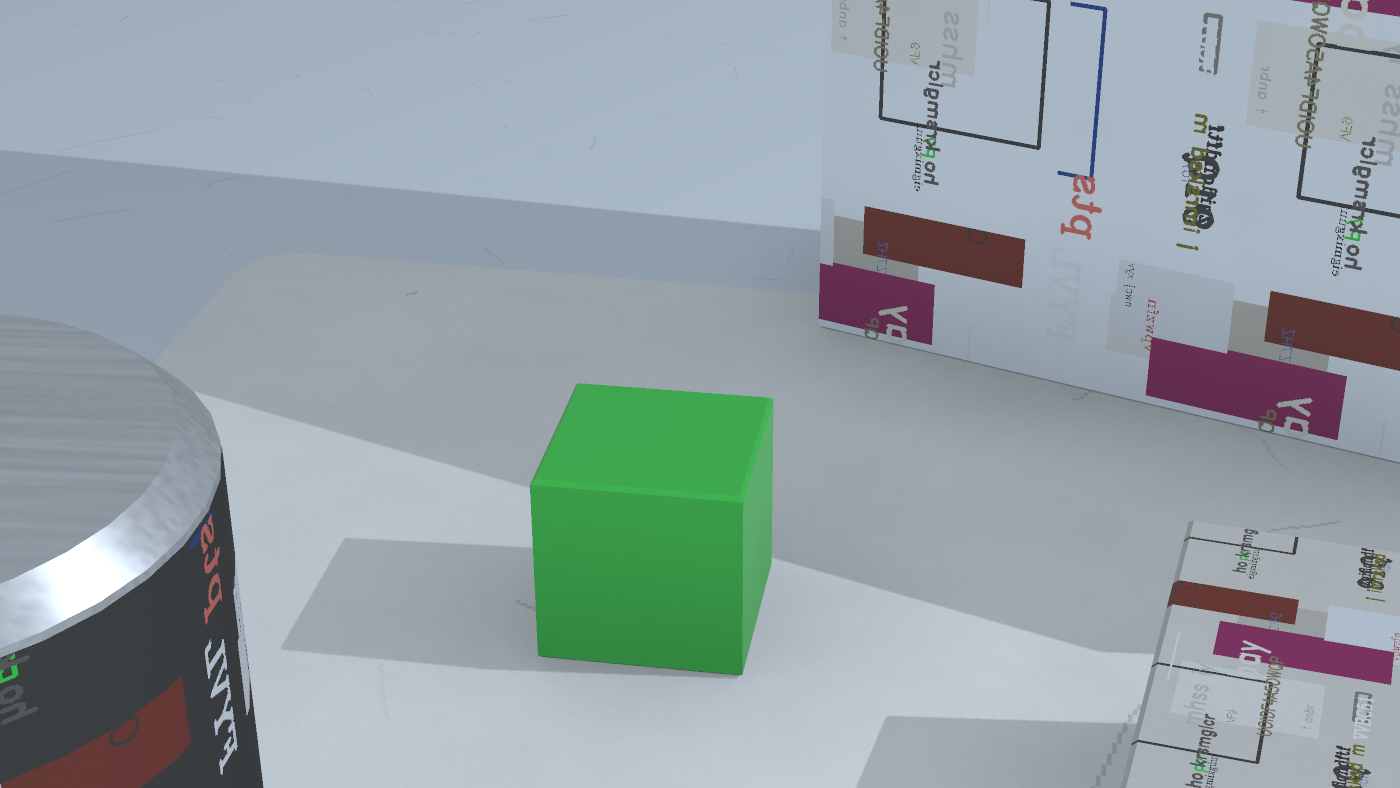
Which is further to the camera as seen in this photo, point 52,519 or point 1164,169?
point 1164,169

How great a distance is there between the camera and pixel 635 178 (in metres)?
0.575

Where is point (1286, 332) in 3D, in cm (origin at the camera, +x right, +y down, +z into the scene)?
(11.6, -1.2, 44.3)

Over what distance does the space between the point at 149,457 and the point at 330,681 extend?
15.9 cm

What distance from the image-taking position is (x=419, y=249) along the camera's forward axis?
0.537 metres

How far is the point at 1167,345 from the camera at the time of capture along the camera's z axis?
0.458 m

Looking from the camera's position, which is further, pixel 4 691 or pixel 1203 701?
pixel 1203 701

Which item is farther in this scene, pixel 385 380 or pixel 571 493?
pixel 385 380

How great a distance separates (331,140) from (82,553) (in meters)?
0.396

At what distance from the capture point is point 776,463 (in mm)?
446

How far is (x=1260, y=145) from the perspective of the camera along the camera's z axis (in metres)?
0.430

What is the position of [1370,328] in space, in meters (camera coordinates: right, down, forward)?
(0.130, -0.013, 0.434)

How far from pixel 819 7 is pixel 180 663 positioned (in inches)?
19.61

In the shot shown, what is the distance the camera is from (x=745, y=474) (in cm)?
37.2

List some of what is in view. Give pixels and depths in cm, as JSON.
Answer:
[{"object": "cube", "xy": [653, 528], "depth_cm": 37.0}]

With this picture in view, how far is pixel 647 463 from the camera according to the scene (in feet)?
1.230

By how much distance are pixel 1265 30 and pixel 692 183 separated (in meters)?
0.187

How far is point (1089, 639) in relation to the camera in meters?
0.391
